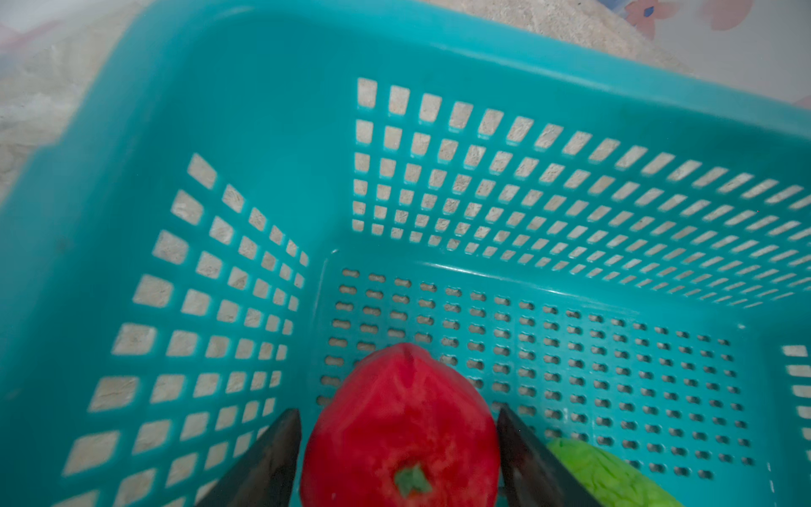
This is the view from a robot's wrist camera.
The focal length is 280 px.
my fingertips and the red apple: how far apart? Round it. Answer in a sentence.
The red apple sits 2 cm from the gripper's fingertips.
